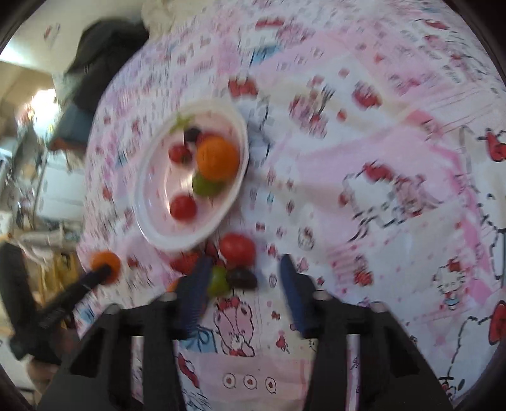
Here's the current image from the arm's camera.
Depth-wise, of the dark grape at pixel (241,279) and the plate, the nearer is the dark grape.
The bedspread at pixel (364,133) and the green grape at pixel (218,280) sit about 184 millimeters from each other.
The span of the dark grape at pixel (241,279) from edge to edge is 27 millimeters.
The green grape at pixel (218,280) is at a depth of 170 millimeters.
